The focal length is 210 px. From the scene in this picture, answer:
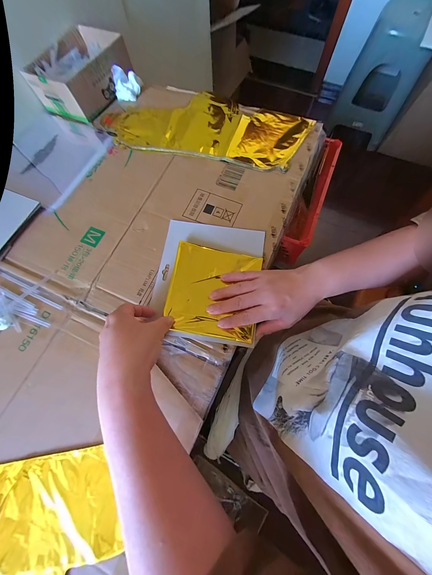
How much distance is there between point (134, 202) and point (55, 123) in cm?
35.9

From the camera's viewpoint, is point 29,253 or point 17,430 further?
point 29,253

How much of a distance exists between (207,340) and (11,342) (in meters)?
0.296

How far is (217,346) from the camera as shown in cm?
30.8

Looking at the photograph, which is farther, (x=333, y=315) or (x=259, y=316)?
(x=333, y=315)

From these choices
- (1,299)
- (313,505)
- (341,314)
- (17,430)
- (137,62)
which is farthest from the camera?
(137,62)

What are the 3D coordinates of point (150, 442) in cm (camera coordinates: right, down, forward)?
(-5.4, 12.9, 17.6)

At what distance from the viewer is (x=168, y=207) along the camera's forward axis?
37.5 centimetres

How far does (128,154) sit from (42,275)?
0.285m

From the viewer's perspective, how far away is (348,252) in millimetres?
309

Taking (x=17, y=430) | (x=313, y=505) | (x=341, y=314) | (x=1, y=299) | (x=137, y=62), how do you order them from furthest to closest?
(x=137, y=62)
(x=341, y=314)
(x=1, y=299)
(x=17, y=430)
(x=313, y=505)

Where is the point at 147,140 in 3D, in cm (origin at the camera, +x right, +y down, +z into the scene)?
(-14.2, -30.4, 43.6)

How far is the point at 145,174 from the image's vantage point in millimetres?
398

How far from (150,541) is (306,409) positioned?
160mm

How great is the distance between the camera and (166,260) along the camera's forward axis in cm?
34.8

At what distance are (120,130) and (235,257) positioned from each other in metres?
0.382

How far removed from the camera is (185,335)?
1.018ft

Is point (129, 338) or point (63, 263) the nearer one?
point (129, 338)

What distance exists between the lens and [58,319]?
0.325 metres

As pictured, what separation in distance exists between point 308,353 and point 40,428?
0.377 meters

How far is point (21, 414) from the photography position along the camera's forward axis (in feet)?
0.927

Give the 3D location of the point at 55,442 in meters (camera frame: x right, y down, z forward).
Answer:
(-0.204, 0.198, 0.268)

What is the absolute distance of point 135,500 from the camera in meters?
0.156
